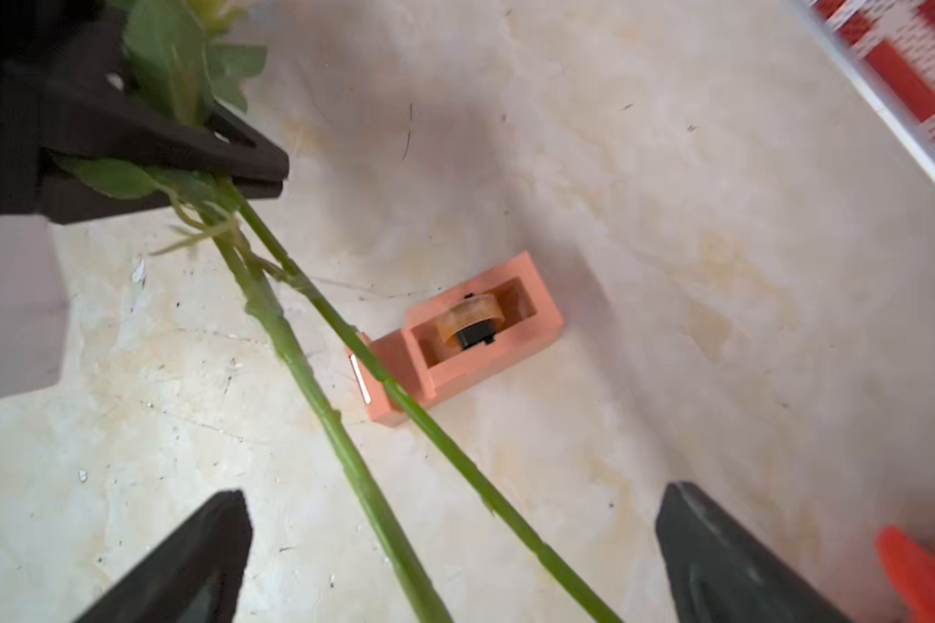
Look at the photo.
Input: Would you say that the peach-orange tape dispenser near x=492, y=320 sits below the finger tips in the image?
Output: no
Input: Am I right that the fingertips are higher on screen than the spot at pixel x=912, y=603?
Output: yes
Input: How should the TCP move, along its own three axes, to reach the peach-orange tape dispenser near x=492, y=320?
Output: right 22 millimetres / down 49 millimetres / forward 150 millimetres
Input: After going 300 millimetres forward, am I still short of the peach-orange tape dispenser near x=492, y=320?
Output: no
